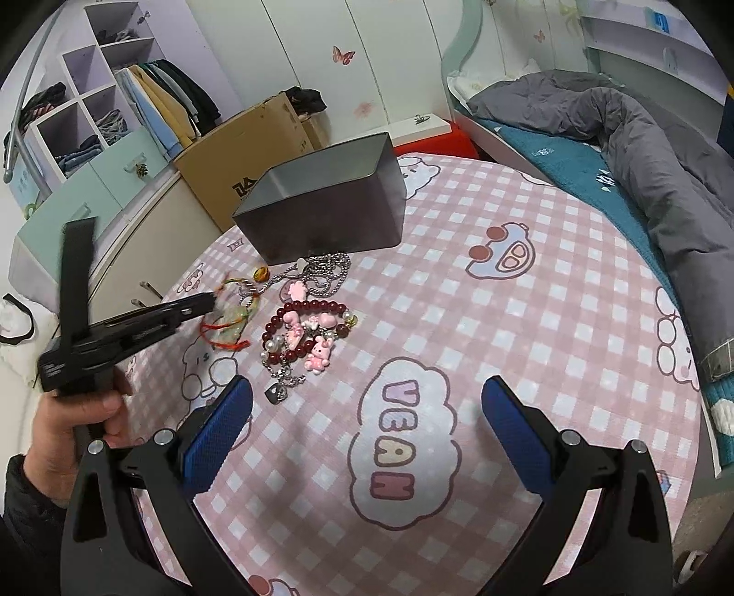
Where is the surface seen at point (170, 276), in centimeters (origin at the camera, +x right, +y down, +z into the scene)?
(-64.6, -7.2, 77.0)

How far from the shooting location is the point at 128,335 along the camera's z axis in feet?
0.430

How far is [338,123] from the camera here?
140.1 cm

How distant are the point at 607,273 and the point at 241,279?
33.5 centimetres

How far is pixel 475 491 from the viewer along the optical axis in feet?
0.349

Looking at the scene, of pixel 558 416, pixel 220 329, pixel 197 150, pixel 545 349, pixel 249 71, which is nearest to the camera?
pixel 558 416

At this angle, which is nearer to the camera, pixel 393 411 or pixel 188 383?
pixel 393 411

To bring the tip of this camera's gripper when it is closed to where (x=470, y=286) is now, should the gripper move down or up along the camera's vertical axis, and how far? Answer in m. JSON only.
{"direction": "up", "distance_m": 0.045}

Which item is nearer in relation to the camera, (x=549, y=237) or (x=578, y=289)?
(x=578, y=289)

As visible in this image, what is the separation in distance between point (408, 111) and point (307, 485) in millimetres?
1734

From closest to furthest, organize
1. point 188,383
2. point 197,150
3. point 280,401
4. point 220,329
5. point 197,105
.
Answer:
point 280,401 → point 188,383 → point 220,329 → point 197,150 → point 197,105

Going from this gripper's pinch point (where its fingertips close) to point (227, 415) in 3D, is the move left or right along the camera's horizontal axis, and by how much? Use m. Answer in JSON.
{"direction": "left", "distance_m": 0.051}

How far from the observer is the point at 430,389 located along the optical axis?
0.150m

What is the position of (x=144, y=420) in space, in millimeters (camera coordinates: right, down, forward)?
(-226, 124, 202)

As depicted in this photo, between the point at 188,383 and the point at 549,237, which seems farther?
the point at 188,383

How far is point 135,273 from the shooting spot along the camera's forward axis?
0.624m

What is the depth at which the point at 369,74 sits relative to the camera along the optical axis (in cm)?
118.7

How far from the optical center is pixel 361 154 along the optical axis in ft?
0.831

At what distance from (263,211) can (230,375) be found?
0.139 m

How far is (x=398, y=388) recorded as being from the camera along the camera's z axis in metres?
0.157

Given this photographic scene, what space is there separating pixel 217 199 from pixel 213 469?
1.122m

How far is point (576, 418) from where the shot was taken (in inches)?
4.23

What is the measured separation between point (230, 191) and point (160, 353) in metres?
0.873

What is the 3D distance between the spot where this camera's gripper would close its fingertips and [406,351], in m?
0.047

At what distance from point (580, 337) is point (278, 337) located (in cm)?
20.6

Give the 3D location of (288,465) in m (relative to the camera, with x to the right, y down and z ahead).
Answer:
(-0.047, 0.101, 0.145)

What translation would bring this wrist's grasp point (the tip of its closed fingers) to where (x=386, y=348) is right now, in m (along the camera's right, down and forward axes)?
(0.011, -0.005, 0.047)
